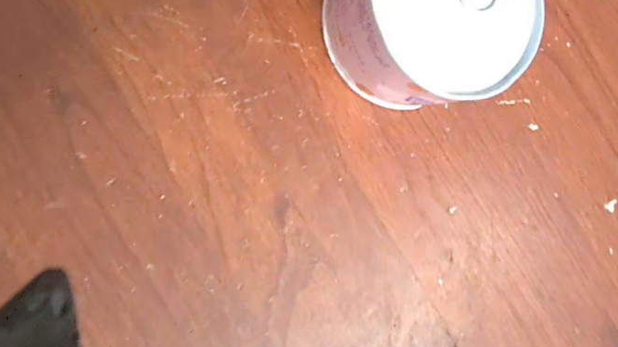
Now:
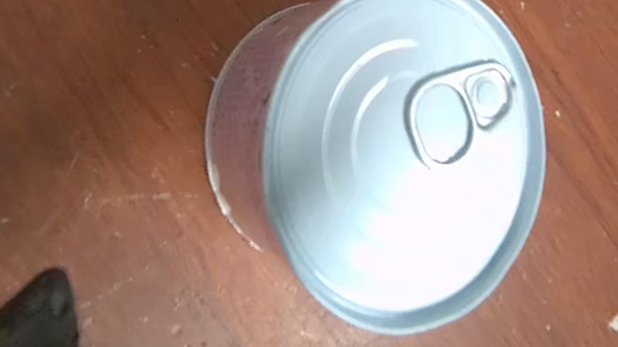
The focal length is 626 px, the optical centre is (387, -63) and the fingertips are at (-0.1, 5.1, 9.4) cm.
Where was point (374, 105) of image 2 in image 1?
out of view
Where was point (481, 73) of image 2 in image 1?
out of view
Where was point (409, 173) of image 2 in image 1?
[454, 11]
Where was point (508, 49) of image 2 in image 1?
out of view
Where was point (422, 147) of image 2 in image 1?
out of view
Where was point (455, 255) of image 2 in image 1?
[482, 64]
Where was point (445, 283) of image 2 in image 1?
[475, 79]
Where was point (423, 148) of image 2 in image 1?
out of view
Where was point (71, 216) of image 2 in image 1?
[241, 44]
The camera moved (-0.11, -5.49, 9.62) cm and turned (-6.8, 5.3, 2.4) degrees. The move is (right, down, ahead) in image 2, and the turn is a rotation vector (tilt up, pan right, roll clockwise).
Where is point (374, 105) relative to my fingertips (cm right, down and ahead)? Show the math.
Match in image 1: out of view, so can't triangulate
Estimated depth ≈ 14.6 cm
Right of the camera ≈ -0.3 cm
Down from the camera ≈ 3.7 cm
From the fingertips = (right, down, depth) - fingertips = (-0.3, 3.7, 14.6) - (-0.1, 5.1, 9.4) = (-0.2, -1.4, 5.2) cm
Is that point where the fingertips would close? no
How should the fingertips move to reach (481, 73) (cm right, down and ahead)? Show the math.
Match in image 1: out of view, so can't triangulate
Estimated depth ≈ 16.0 cm
Right of the camera ≈ 2.4 cm
Down from the camera ≈ 3.2 cm
From the fingertips = (right, down, depth) - fingertips = (2.4, 3.2, 16.0) - (-0.1, 5.1, 9.4) = (2.5, -1.9, 6.6) cm
Is that point where the fingertips would close? no
